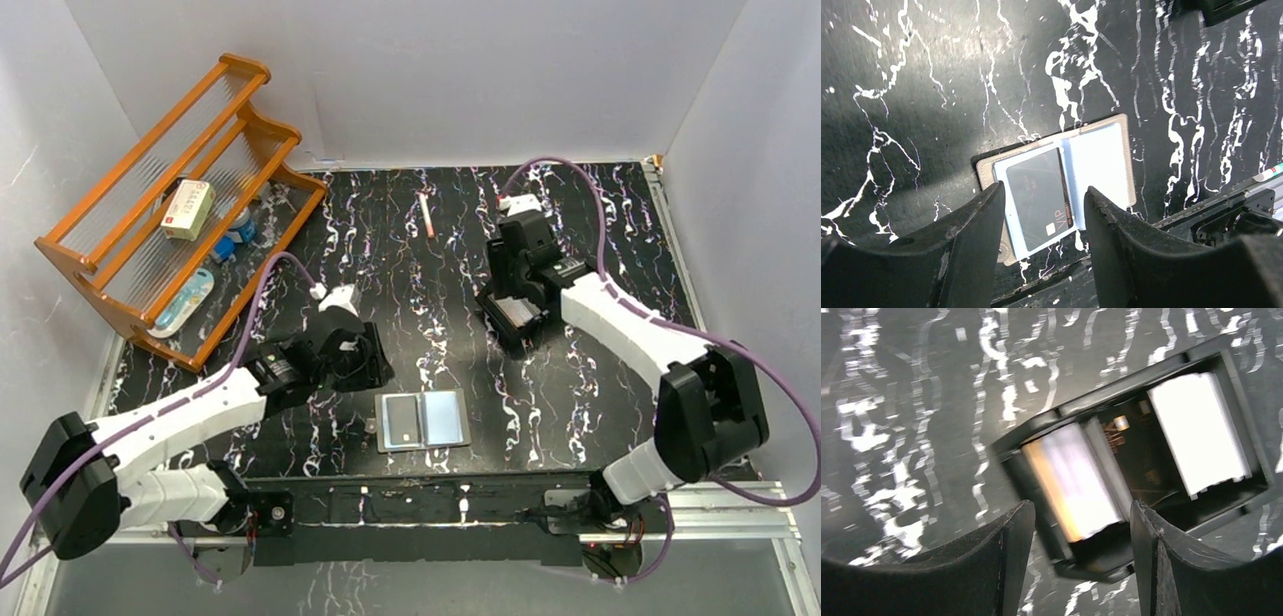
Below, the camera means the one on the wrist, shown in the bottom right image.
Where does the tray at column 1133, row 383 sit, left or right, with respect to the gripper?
right
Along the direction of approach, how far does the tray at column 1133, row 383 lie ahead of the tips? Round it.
approx. 0.08 m
